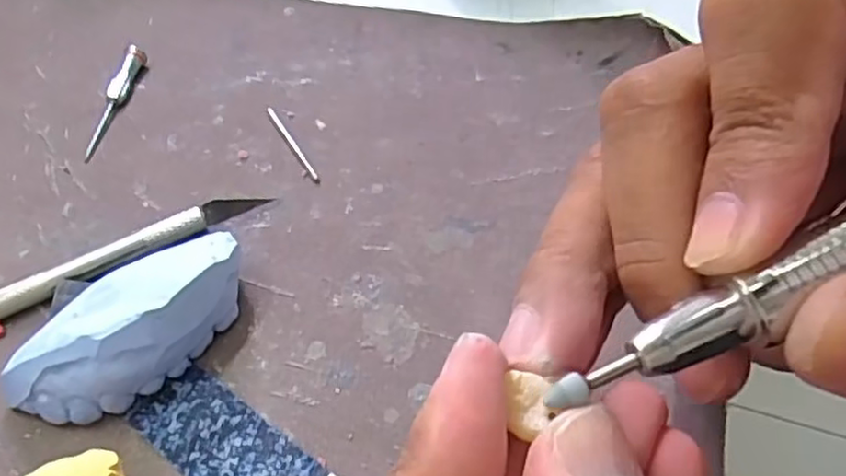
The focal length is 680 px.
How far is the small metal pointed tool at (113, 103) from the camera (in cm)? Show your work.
Edges: (142, 50), (84, 160)
Actual size across the view ≈ 4.9 cm
Apparent size = √((142 − 84)² + (160 − 50)²) = 124 px
Distance = focal length × actual size ÷ apparent size = 680 × 4.9 ÷ 124 = 26.9 cm
